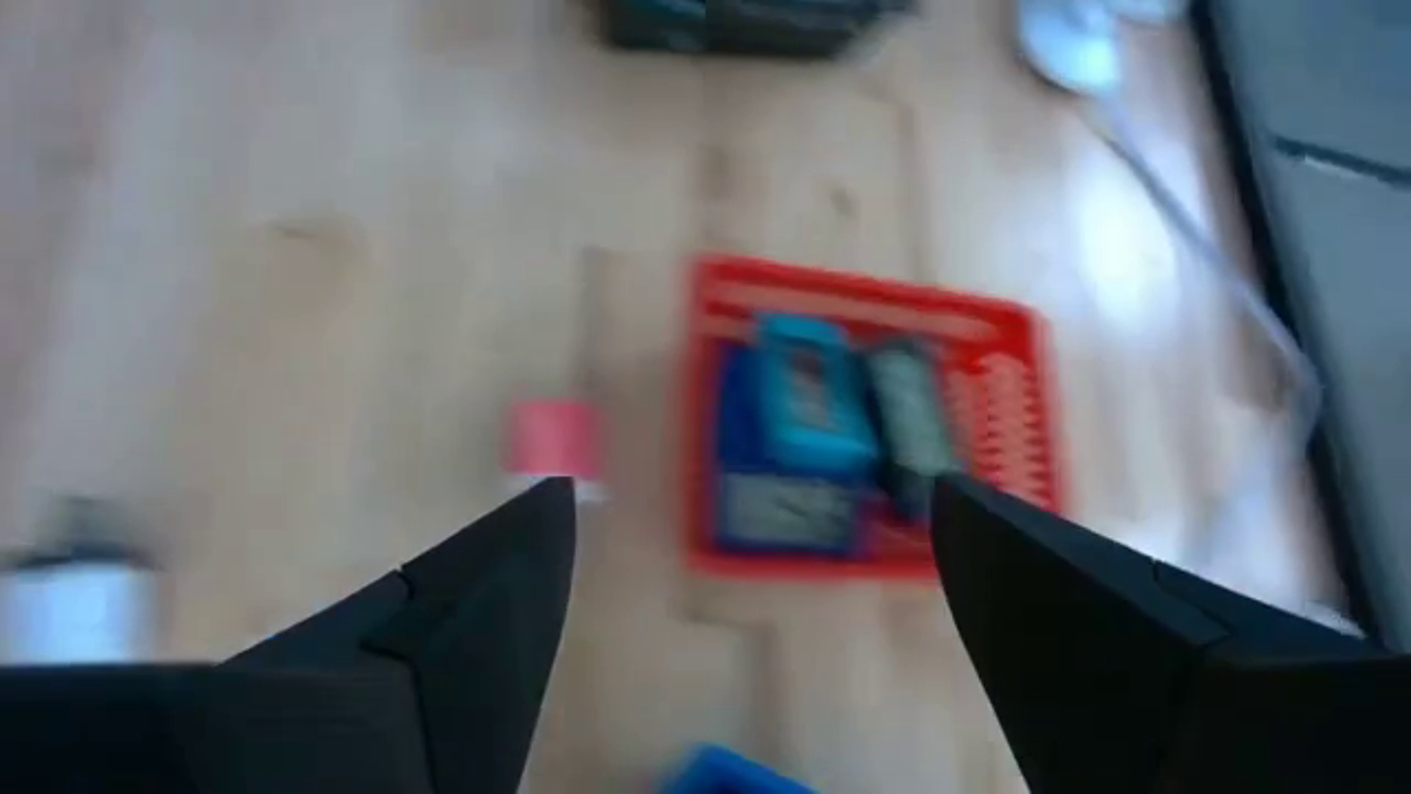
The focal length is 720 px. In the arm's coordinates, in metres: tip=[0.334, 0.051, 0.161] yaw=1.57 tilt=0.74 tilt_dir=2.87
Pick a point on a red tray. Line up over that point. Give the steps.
Red tray: at (986, 329)
Spot straight below the gripper: (619, 593)
Gap right in the picture ≈ 0.143 m
Gap up in the picture ≈ 0.105 m
Picture right, in the arm's axes = (cos(yaw), sin(yaw)) = (cos(1.57), sin(1.57)) = (0.001, 1.000)
Picture up, in the arm's axes = (-sin(yaw), cos(yaw)) = (-1.000, 0.001)
Move = gap right · picture right + gap up · picture up = 0.143 · (0.001, 1.000) + 0.105 · (-1.000, 0.001) = (-0.105, 0.143) m
New position = tip + move = (0.334, 0.051) + (-0.105, 0.143) = (0.229, 0.194) m
Distance to move = √((-0.105)² + 0.143²) = 0.177 m
Already lined up (within 0.02 m)? 0.177 ≥ 0.02, so no
